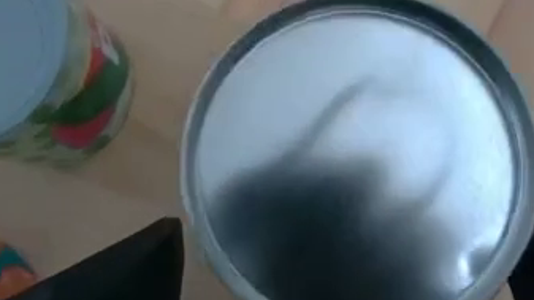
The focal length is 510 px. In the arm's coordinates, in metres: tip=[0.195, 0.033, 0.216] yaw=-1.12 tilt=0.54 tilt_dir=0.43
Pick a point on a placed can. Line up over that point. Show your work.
Placed can: pixel (357, 164)
Where the gripper would land: (356, 249)
Error right in the picture ~ -0.002 m
Error up in the picture ~ 0.014 m
Picture right, in the arm's axes = (cos(yaw), sin(yaw)) = (cos(-1.12), sin(-1.12)) = (0.436, -0.900)
Picture up, in the arm's axes = (-sin(yaw), cos(yaw)) = (0.900, 0.436)
Move = error right * picture right + error up * picture up = -0.002 * (0.436, -0.900) + 0.014 * (0.900, 0.436) = (0.012, 0.008) m
Target = tip + move = (0.195, 0.033) + (0.012, 0.008) = (0.207, 0.041) m
Distance to move = sqrt(0.012**2 + 0.008**2) = 0.014 m
Lined up before the move (within 0.02 m)? 0.014 < 0.02, so yes
